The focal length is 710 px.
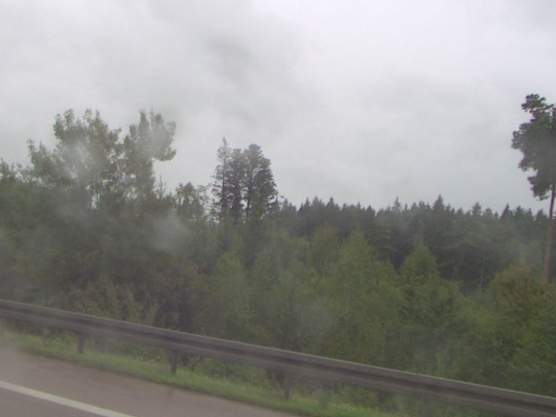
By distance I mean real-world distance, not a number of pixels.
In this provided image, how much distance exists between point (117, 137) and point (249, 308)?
11.5m

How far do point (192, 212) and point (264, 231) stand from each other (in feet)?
70.5

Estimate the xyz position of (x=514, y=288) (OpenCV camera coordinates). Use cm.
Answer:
(1100, 371, 3527)

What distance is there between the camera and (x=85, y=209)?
111ft

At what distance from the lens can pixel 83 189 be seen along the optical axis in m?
32.7

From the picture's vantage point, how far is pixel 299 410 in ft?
31.5

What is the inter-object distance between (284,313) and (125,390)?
2808 cm

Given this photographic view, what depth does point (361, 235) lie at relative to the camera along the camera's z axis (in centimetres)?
3969

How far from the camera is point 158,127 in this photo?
34.4 metres

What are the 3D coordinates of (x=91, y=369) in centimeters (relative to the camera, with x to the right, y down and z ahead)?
(-305, 252, 1115)

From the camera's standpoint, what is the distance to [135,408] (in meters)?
7.89

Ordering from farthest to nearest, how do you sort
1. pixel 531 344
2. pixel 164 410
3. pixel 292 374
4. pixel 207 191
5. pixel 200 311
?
1. pixel 200 311
2. pixel 207 191
3. pixel 531 344
4. pixel 292 374
5. pixel 164 410

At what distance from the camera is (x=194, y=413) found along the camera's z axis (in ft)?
27.3

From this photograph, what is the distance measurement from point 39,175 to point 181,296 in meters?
8.85

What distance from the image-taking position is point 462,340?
32661 mm

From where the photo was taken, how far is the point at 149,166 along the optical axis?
108ft

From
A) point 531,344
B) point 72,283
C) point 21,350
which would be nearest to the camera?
point 21,350

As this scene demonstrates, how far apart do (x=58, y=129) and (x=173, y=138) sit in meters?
5.80

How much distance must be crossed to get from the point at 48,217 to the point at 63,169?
2.48 metres

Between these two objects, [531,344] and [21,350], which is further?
[531,344]

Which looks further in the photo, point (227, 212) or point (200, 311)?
point (227, 212)

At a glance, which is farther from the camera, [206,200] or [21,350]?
[206,200]

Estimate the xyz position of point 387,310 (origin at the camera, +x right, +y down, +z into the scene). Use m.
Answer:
(4.84, 4.46, 32.66)
